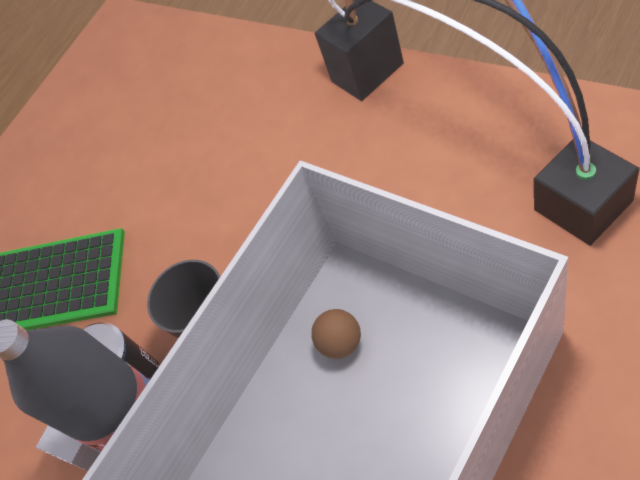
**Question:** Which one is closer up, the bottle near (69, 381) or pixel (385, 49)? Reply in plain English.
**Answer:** The bottle near (69, 381) and pixel (385, 49) differ in depth, and the closer of them is the bottle near (69, 381).

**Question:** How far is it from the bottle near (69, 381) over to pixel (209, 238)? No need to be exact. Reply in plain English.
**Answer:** Taking depth into account, the bottle near (69, 381) and pixel (209, 238) are 382 millimeters apart.

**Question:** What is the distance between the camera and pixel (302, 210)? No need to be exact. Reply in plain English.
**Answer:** The camera is separated from pixel (302, 210) by 831 millimeters.

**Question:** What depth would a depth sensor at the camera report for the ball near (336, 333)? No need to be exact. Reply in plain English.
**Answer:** The range from the camera to the ball near (336, 333) is 811 millimeters.

